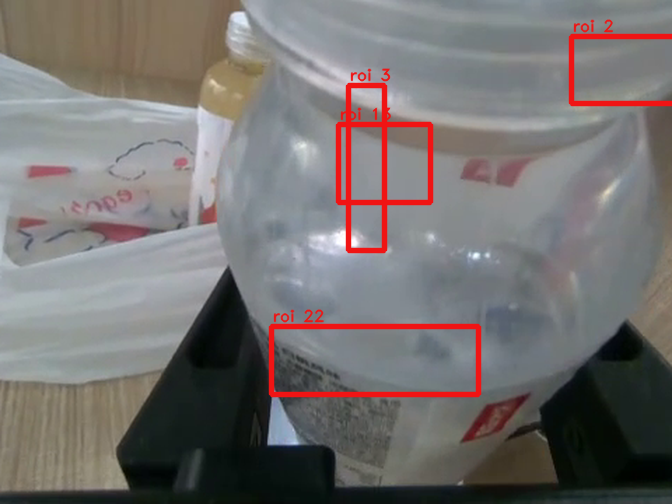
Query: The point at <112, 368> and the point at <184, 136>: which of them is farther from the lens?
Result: The point at <184, 136>.
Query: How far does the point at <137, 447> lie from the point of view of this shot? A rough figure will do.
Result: Roughly 72 mm.
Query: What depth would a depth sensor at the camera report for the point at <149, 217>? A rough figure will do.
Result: Roughly 383 mm.
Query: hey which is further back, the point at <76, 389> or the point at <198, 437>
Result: The point at <76, 389>.
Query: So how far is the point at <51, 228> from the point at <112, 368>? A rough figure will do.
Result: Roughly 148 mm.
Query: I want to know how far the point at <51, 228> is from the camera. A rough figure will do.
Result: Roughly 356 mm.
